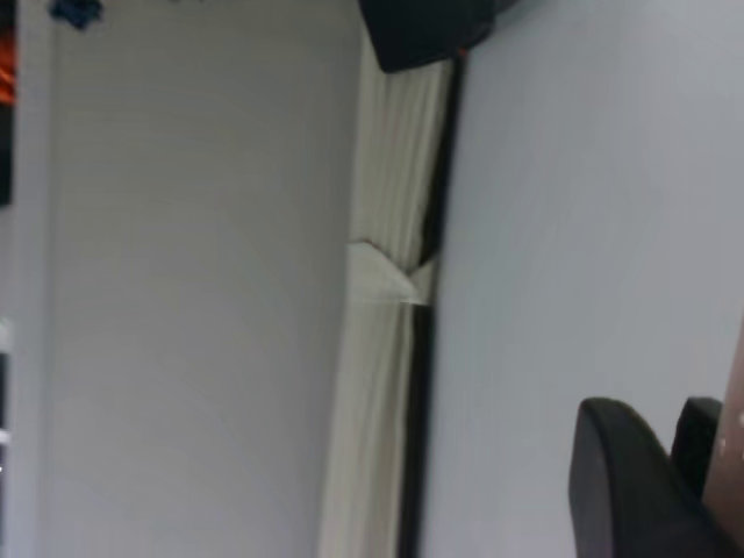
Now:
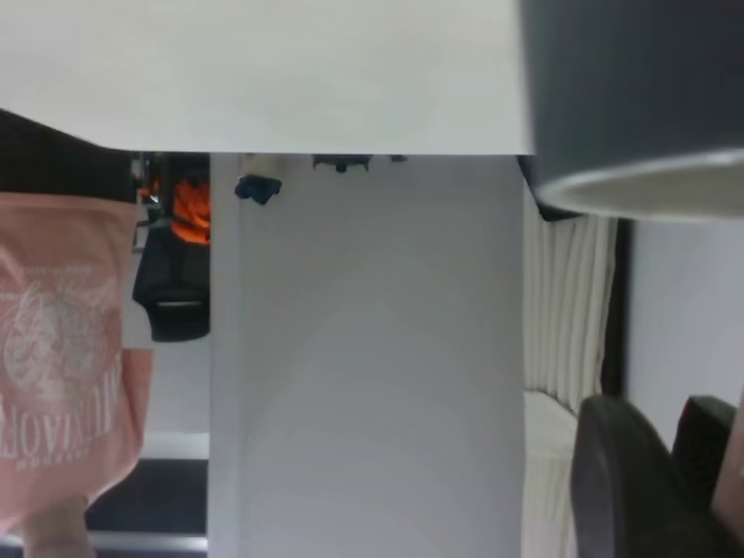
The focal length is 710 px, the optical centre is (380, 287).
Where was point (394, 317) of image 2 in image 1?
[224, 163]
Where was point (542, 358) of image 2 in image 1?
[369, 211]
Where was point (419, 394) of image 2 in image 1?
[246, 243]
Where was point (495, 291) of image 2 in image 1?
[329, 144]
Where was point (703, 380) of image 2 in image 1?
[512, 217]
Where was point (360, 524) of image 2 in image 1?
[179, 370]
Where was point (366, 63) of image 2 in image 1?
out of view
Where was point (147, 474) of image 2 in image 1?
out of view
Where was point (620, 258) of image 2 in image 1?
[449, 113]
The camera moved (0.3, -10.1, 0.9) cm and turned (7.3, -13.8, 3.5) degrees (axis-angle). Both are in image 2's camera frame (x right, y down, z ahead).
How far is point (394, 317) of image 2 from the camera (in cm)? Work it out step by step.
In image 1: (224, 163)
Lens distortion: small
Without the rotation = (224, 163) rotated by (-7.3, 13.8, -3.5) degrees = (394, 261)
Shift in y = 261 - 317 = -56 px
Pixels from centre = 261 - 287 = -26 px
Depth = (focal length × move down - pixels from centre × move ahead) / shift = (710 × (-10.1) - (-26) × 0.9) / (-56) = (-7171 - (-23.4)) / (-56) = -7147.6 / (-56) = 127.6 cm
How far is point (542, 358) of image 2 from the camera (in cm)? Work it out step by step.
In image 1: (369, 211)
Lens distortion: small
Without the rotation = (369, 211) rotated by (-7.3, 13.8, -3.5) degrees = (541, 297)
Shift in y = 297 - 358 = -61 px
Pixels from centre = 297 - 287 = 10 px
Depth = (focal length × move down - pixels from centre × move ahead) / shift = (710 × (-10.1) - 10 × 0.9) / (-61) = (-7171 - 9) / (-61) = -7180 / (-61) = 117.7 cm
